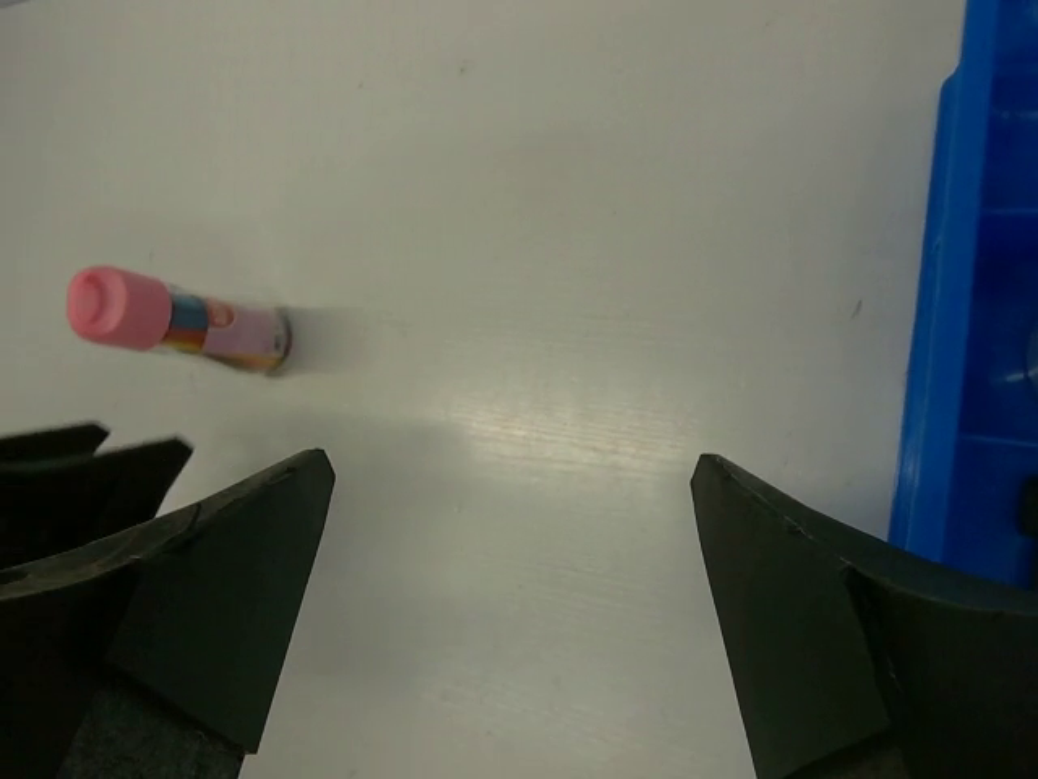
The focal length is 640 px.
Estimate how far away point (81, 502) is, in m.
0.287
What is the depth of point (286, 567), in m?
0.123
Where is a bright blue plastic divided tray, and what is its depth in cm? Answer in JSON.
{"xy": [975, 479], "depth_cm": 26.6}
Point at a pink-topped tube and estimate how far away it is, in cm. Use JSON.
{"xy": [124, 309], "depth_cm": 32.6}
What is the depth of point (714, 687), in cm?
30.3
